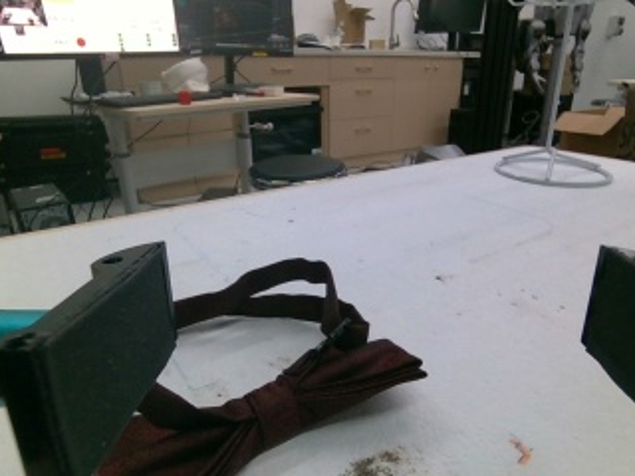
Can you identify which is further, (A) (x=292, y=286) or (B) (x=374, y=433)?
(A) (x=292, y=286)

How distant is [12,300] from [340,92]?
283.6 centimetres

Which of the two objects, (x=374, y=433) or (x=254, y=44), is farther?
(x=254, y=44)

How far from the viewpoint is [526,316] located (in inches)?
9.46

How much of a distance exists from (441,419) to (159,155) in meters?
1.90

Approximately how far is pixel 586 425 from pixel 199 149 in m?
1.97

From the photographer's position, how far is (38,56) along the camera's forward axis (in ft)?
4.60

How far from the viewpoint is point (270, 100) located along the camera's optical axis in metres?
1.62

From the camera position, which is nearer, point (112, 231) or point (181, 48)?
point (112, 231)

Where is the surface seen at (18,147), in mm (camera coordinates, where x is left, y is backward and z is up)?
(1546, -2284, 468)

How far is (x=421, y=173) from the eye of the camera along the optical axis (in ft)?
1.78

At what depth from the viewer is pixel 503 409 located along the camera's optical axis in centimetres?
17.7

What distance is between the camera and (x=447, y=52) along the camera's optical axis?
3.21 meters

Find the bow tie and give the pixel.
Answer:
(280, 387)

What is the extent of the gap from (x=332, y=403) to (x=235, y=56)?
6.649 feet

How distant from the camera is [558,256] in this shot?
0.31m

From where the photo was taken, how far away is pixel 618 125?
6.415 ft

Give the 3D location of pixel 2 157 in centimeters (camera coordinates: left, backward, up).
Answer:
(162.6, -228.3, 41.6)
